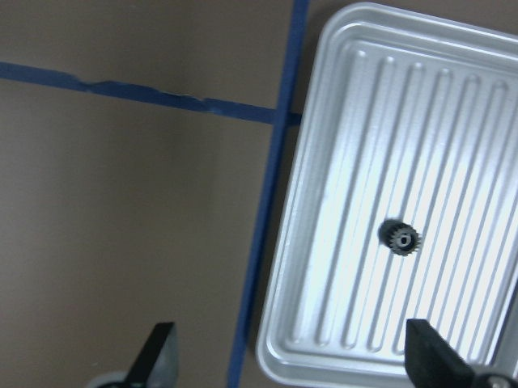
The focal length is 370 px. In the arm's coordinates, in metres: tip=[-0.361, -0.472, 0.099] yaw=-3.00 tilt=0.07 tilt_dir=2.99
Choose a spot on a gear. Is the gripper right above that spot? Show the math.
Gear: pixel (398, 234)
Spot straight below the gripper: (268, 260)
Error right in the picture ≈ 0.088 m
Error up in the picture ≈ 0.019 m
Picture right, in the arm's axes = (cos(yaw), sin(yaw)) = (cos(-3.00), sin(-3.00)) = (-0.990, -0.141)
Picture up, in the arm's axes = (-sin(yaw), cos(yaw)) = (0.141, -0.990)
Move = error right × picture right + error up × picture up = 0.088 × (-0.990, -0.141) + 0.019 × (0.141, -0.990) = (-0.084, -0.031) m
Target = tip + move = (-0.361, -0.472) + (-0.084, -0.031) = (-0.445, -0.503) m
Distance to move = √((-0.084)² + (-0.031)²) = 0.090 m
Lined up (within 0.02 m)? 0.090 ≥ 0.02, so no
